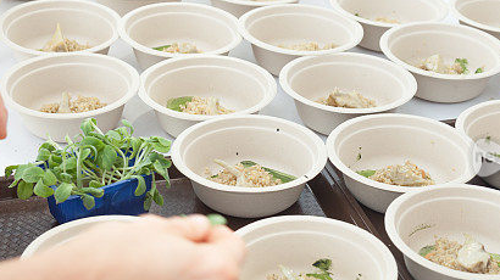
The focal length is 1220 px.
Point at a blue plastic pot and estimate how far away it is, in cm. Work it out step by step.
Position in the image: (103, 203)
Endpoints: (51, 213), (149, 190)
Size in pixels = √((149 - 51)² + (213 - 190)²) = 101 px
Actual size ≈ 8.2 cm
Distance from the camera = focal length × actual size / size in pixels = 1220 × 8.2 / 101 = 99.0 cm
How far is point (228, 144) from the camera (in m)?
1.126
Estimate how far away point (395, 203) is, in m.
1.019
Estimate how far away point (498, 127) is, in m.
1.179
